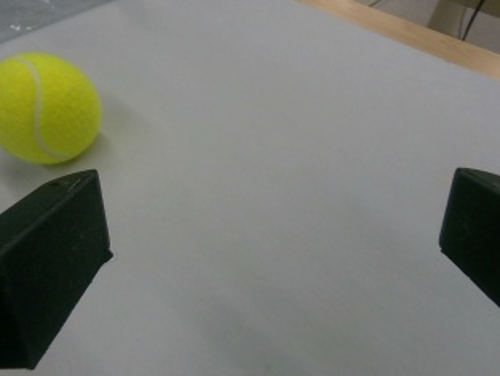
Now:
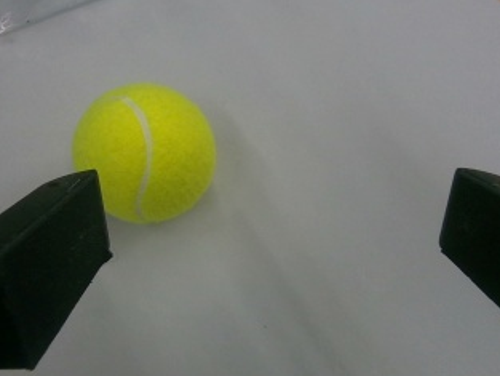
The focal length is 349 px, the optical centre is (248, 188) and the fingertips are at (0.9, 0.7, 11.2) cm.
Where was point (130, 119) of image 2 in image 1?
[22, 70]
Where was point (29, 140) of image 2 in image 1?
out of view
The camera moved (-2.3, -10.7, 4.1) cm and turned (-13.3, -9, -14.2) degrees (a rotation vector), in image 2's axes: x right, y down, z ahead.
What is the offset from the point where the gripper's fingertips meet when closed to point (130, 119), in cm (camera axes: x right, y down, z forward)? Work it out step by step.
Match in image 1: (22, 70)
Lens distortion: small
With the camera's turn undone = (22, 70) rotated by (13.3, 9, 14.2) degrees = (116, -65)
Parallax in y = -65 − 119 = -184 px
Pixels from centre = -65 − 188 = -253 px
Depth = (focal length × move down − pixels from centre × move ahead) / parallax = (349 × (-10.7) − (-253) × 4.1) / (-184) = (-3734.3 − (-1037.3)) / (-184) = -2697 / (-184) = 14.7 cm
Right of the camera = (x − centre x) × depth / focal length = (130 − 248) × 14.7 / 349 = -5.0 cm
Down from the camera = (y − centre y) × depth / focal length = (119 − 188) × 14.7 / 349 = -2.9 cm
From the fingertips = (right, down, depth) − fingertips = (-5.0, -2.9, 14.7) − (0.9, 0.7, 11.2) = (-5.9, -3.6, 3.5) cm
Would closing now pinch that exact spot? no
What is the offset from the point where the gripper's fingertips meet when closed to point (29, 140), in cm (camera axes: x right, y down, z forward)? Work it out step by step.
Match in image 1: out of view, so can't triangulate
Estimated depth ≈ 20.8 cm
Right of the camera ≈ -13.2 cm
Down from the camera ≈ -2.9 cm
From the fingertips = (right, down, depth) − fingertips = (-13.2, -2.9, 20.8) − (0.9, 0.7, 11.2) = (-14.1, -3.6, 9.6) cm
Would closing now pinch that exact spot? no
